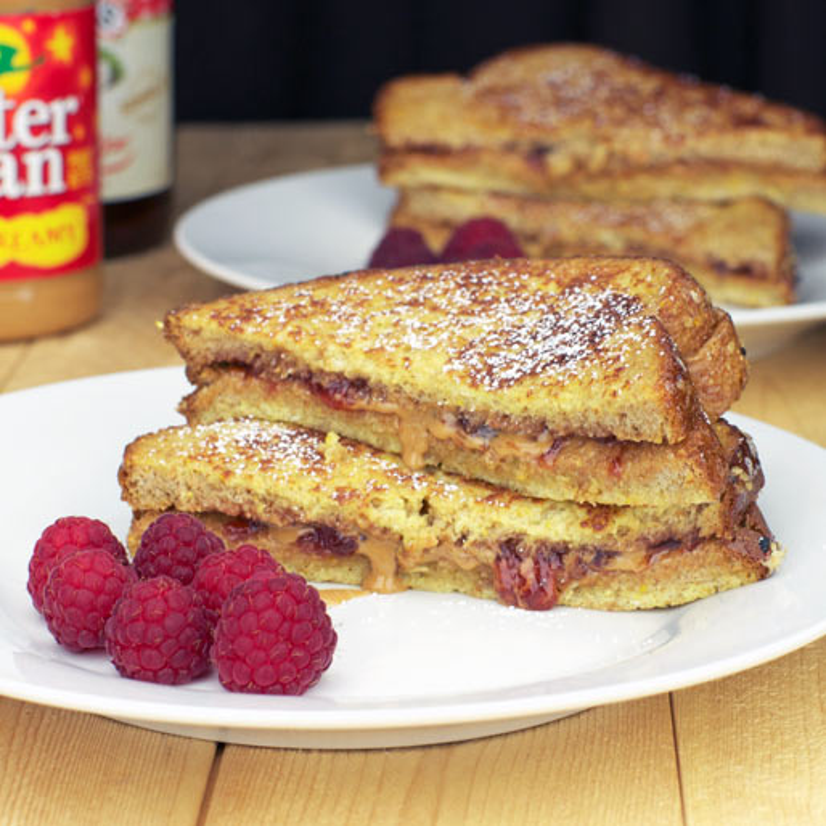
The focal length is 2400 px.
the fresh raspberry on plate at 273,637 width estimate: 2.4 centimeters
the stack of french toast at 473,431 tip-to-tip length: 12.9 centimeters
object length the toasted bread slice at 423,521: 13.5 centimeters
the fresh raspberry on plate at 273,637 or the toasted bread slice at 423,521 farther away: The toasted bread slice
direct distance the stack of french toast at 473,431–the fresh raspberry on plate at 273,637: 8.6 centimeters
